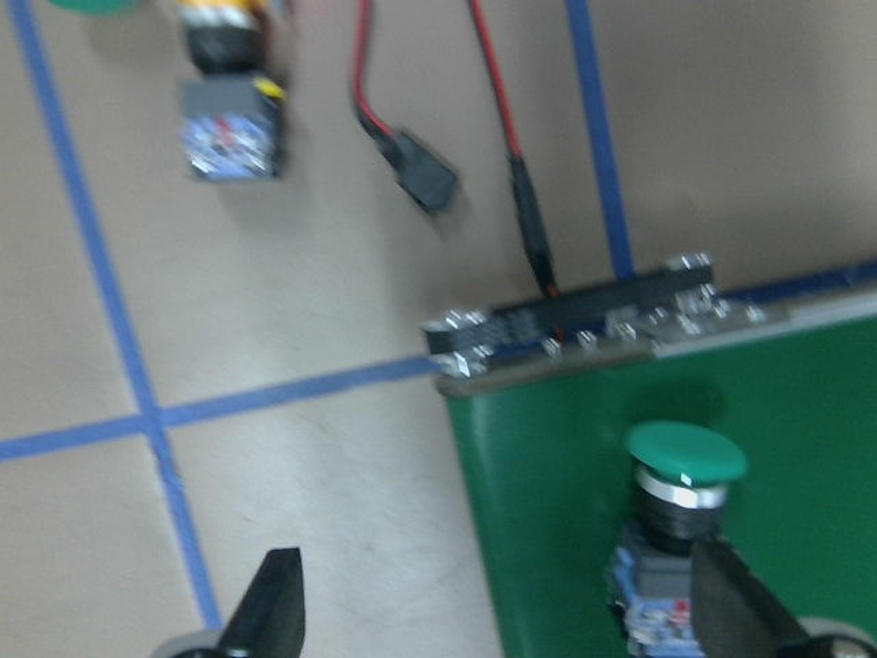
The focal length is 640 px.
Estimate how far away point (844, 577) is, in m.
0.250
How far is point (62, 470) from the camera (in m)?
0.313
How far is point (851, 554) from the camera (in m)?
0.248
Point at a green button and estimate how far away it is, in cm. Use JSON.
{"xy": [692, 455], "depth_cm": 22.7}
